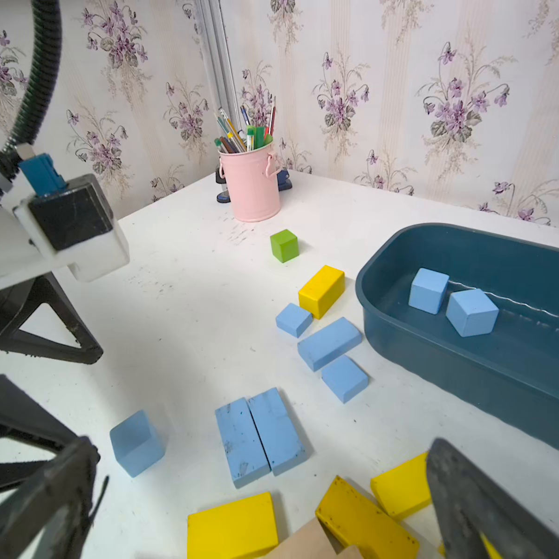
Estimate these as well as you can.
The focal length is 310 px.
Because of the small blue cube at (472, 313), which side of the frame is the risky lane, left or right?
right

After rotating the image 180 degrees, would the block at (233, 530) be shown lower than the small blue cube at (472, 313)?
no

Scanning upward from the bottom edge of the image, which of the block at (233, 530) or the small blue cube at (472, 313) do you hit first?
the block

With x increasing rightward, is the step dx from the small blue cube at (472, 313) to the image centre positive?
no

